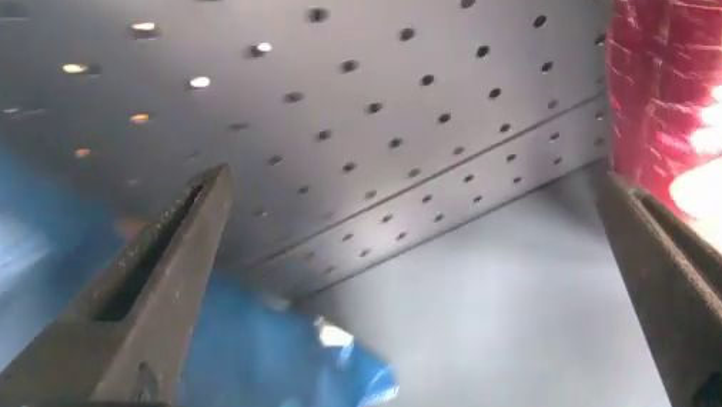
I'd like the distance from the camera to the pegboard back wall at column 347, row 64. Reply in plain English. -> It's about 17.4 centimeters away.
Depth-wise, the red chip can at column 692, row 64 or the blue snack bag at column 263, row 376: which comes first? Reply in plain English. -> That's the red chip can.
Distance from camera to the spot at column 415, row 213 minus distance to the spot at column 271, row 133: what is it? Reply in plain English. -> The spot at column 415, row 213 sits 6.1 centimeters further back.
